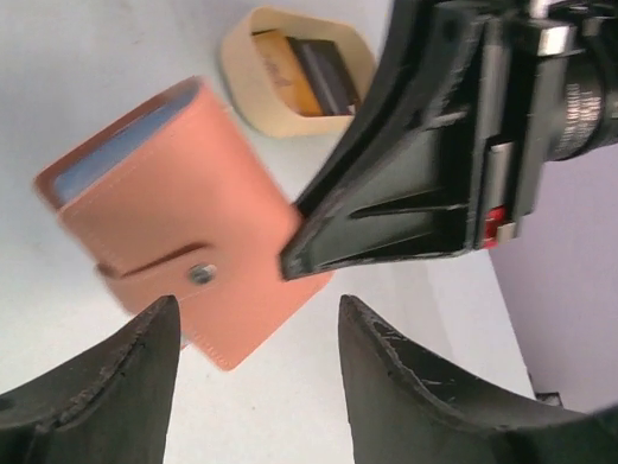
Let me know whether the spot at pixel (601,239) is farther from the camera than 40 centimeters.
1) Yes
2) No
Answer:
1
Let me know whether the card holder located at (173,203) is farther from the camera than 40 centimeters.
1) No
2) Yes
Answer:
1
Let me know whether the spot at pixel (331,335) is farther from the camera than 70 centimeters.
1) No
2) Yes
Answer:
1
